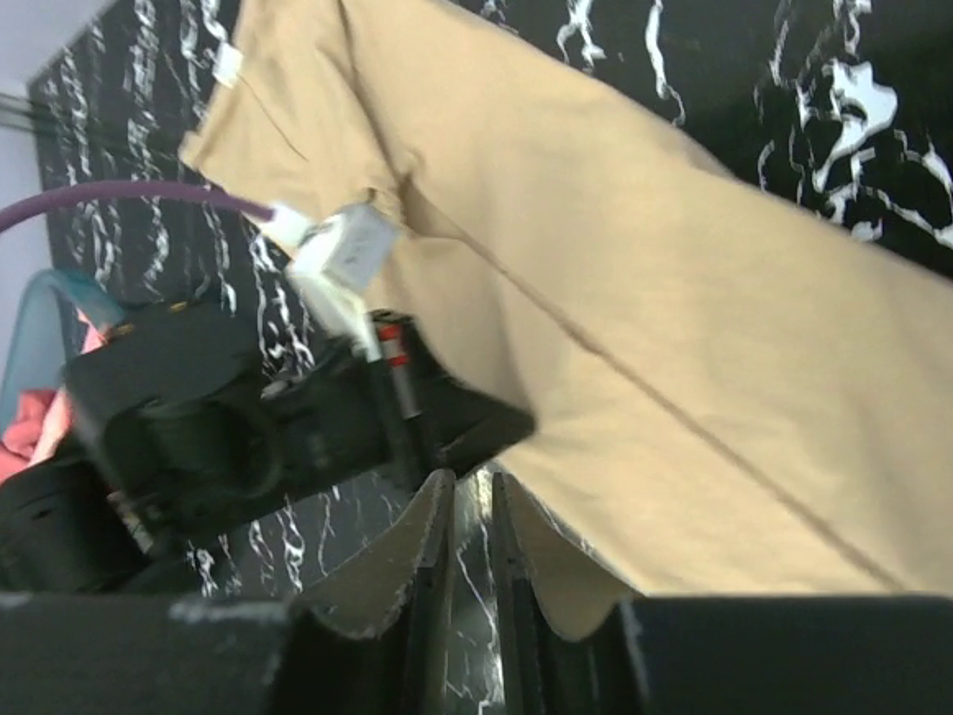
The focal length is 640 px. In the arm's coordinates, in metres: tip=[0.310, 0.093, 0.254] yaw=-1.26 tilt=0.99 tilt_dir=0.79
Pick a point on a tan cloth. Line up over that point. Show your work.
Tan cloth: pixel (761, 397)
Going straight down, the gripper lands at: (732, 423)
Offset right in the image ≈ 0.015 m
Offset up in the image ≈ 0.013 m
Image right, in the arm's axes = (cos(yaw), sin(yaw)) = (cos(-1.26), sin(-1.26)) = (0.306, -0.952)
Image up, in the arm's axes = (-sin(yaw), cos(yaw)) = (0.952, 0.306)
Move = offset right · image right + offset up · image up = 0.015 · (0.306, -0.952) + 0.013 · (0.952, 0.306) = (0.017, -0.010) m
Target = tip + move = (0.310, 0.093) + (0.017, -0.010) = (0.327, 0.083) m
Distance to move = √(0.017² + (-0.010)²) = 0.01972 m
Lined up to begin with (within 0.02 m)? 0.01972 < 0.02, so yes
